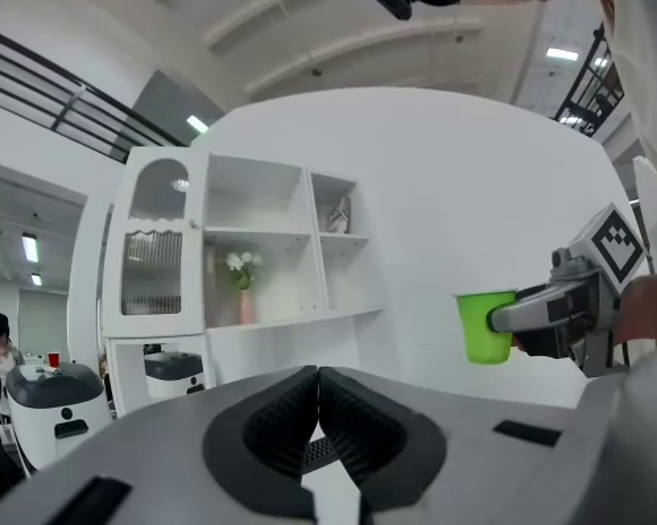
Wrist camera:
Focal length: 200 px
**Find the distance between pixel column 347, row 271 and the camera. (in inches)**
Around 40.4 inches.

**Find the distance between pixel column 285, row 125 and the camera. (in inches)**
Maybe 59.4 inches.

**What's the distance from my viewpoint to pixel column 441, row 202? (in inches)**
Around 35.7 inches.

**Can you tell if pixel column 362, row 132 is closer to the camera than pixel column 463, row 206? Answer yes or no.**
no

